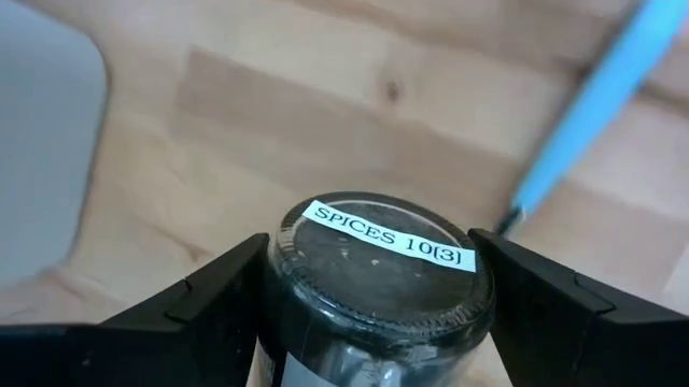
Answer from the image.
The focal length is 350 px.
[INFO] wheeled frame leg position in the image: Not found
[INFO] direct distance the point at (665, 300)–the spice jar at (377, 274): 0.14 metres
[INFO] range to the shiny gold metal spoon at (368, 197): Not in frame
